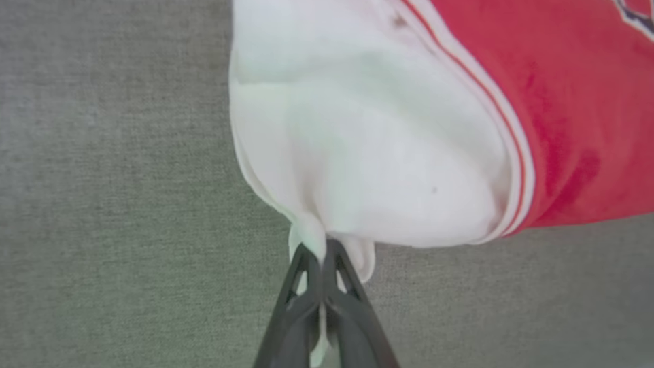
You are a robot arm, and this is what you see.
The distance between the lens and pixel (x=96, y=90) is 12.6 centimeters.
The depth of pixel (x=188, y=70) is 13.2 centimeters.
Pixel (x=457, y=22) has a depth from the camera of 12.8 centimeters.
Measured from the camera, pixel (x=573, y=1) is 14.6 centimeters away.
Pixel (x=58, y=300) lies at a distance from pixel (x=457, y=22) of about 19.2 centimeters.
